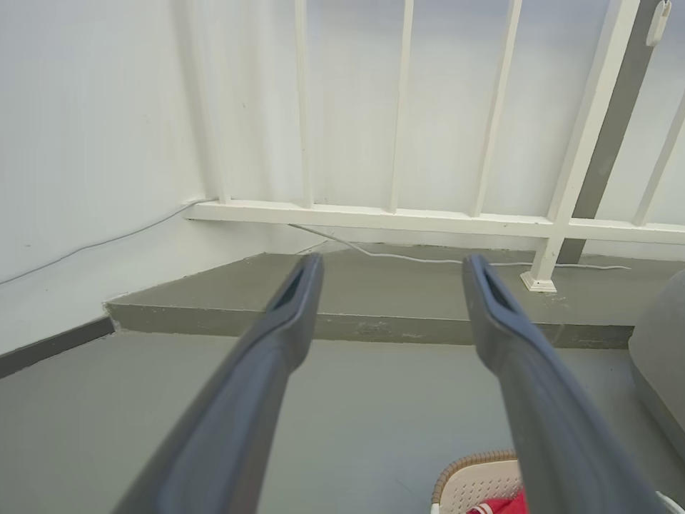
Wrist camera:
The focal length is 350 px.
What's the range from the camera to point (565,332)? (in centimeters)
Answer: 74.2 centimeters
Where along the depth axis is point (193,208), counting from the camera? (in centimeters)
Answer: 80.6 centimeters
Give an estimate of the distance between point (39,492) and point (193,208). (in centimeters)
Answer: 54.4 centimeters
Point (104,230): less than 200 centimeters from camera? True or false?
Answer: True
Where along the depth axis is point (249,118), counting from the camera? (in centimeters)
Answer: 81.4 centimeters
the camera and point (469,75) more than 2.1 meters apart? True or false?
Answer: False
